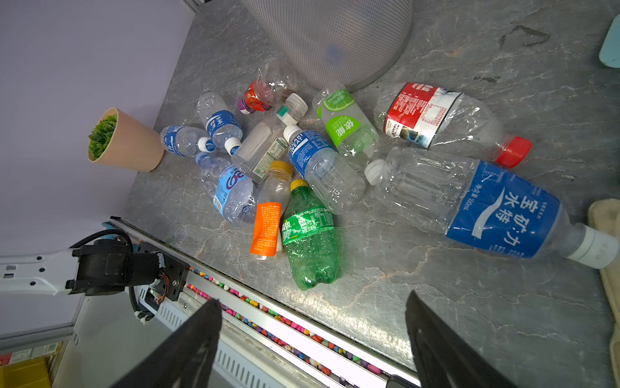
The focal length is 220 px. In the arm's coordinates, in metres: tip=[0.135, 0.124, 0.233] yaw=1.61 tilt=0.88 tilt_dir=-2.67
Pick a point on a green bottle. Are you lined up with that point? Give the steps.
Green bottle: pixel (308, 235)
Where the gripper would land if lowered straight down: (388, 277)
Gap right in the image ≈ -0.095 m
Gap up in the image ≈ 0.053 m
Image right, in the arm's axes = (cos(yaw), sin(yaw)) = (cos(1.61), sin(1.61)) = (-0.039, 0.999)
Image up, in the arm's axes = (-sin(yaw), cos(yaw)) = (-0.999, -0.039)
Move = gap right × image right + gap up × image up = -0.095 × (-0.039, 0.999) + 0.053 × (-0.999, -0.039) = (-0.049, -0.097) m
Target = tip + move = (0.135, 0.124) + (-0.049, -0.097) = (0.086, 0.027) m
Distance to move = √((-0.049)² + (-0.097)²) = 0.109 m
Lined up (within 0.02 m)? 0.109 ≥ 0.02, so no
